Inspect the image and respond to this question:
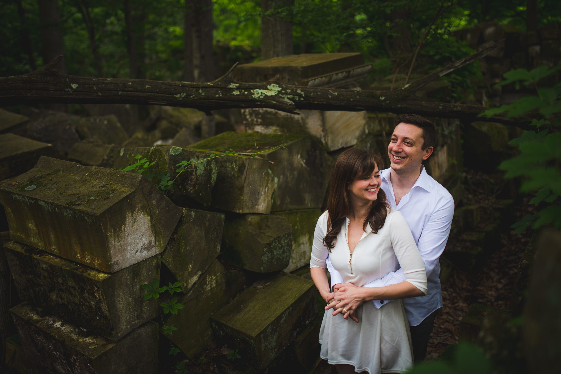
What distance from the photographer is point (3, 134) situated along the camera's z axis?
4.08 m

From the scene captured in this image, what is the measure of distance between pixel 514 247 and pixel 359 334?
4.55 meters

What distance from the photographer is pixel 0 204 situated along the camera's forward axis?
3271 mm

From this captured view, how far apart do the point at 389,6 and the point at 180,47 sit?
13004 millimetres

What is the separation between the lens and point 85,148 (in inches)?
197

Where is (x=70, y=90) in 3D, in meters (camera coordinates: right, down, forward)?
(-1.76, -0.81, 2.99)

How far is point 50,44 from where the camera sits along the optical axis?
8.80 metres

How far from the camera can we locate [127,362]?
2.25m

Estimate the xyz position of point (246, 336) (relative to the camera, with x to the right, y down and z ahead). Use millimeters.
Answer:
(-233, 1023, 2447)

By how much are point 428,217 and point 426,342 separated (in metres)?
0.85

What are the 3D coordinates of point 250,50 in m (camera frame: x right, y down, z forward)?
(-1.16, -5.33, 13.91)

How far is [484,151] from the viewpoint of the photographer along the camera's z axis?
6.40 meters

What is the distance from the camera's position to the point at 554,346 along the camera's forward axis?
71 cm

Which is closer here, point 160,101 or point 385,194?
point 385,194

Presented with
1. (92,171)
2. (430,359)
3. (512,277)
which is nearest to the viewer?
(92,171)

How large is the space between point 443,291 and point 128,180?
3888mm

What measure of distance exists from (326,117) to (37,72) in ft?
8.65

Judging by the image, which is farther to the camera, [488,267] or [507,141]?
[507,141]

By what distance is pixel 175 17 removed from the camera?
1202 centimetres

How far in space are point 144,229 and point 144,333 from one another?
0.71m

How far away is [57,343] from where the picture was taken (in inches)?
90.9

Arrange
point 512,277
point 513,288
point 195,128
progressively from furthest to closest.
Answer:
point 195,128, point 512,277, point 513,288

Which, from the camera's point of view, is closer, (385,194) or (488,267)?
(385,194)
